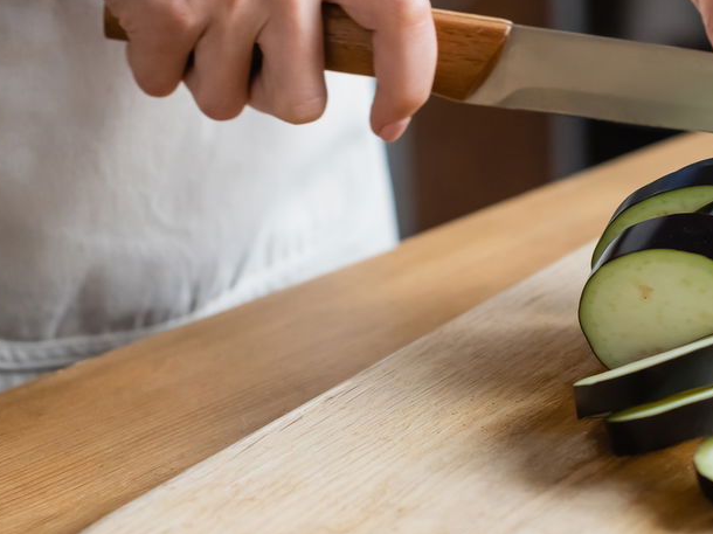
Side to side, the width of the wooden knife handle is about 3 centimeters.
A ruler laid along the wooden knife handle would read about 13 centimeters.
Along the camera's viewing axis, the sliced eggplant @ (685,289) is 62 centimeters out.
